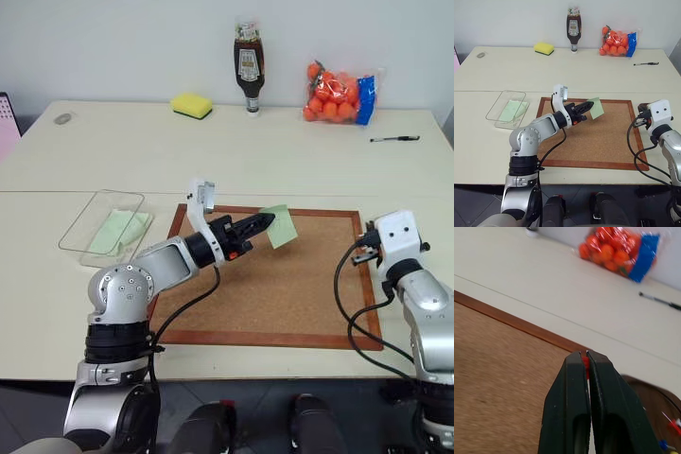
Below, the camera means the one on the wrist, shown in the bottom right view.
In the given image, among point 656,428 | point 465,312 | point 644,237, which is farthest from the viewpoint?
point 644,237

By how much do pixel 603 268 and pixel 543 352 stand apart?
42.2cm

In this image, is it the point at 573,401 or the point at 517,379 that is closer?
the point at 573,401

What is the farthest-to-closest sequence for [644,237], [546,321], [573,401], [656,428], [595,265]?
[595,265] > [644,237] > [546,321] > [656,428] > [573,401]

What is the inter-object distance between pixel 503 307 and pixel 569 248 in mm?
418

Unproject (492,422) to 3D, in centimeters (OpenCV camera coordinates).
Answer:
(-5.4, 5.9, 13.1)

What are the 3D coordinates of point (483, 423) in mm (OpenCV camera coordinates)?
(-59, 59, 129)

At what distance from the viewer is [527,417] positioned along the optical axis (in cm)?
14.1

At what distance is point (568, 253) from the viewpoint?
1.771 ft

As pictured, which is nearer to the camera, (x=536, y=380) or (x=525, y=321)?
(x=536, y=380)

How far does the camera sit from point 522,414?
142 millimetres

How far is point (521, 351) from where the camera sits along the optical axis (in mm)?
190

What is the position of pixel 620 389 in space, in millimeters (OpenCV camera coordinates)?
(19, 17, 66)

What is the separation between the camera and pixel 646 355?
27.6 centimetres

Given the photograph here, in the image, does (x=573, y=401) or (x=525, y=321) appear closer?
(x=573, y=401)

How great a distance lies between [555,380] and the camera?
75 mm

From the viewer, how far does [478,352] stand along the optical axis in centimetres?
17.3

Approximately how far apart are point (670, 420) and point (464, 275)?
0.343 metres

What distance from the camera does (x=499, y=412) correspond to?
0.454ft

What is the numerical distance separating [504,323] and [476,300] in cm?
5.2

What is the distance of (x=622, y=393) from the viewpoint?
0.214ft

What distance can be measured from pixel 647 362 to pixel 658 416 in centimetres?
9.1

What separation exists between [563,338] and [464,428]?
135mm
